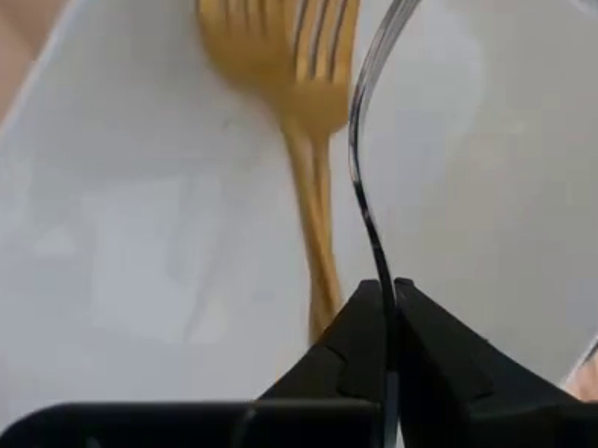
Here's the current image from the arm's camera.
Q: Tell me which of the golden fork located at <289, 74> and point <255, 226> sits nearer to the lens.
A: It's the golden fork located at <289, 74>.
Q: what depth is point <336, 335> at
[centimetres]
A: Somewhere near 7.7cm.
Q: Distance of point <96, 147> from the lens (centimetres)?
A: Looks like 13.4cm.
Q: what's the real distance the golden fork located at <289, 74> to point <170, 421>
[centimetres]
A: Looks like 10.5cm.
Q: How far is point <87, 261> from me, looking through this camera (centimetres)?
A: Looks like 14.5cm.
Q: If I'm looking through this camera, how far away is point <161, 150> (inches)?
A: It's about 5.5in away.
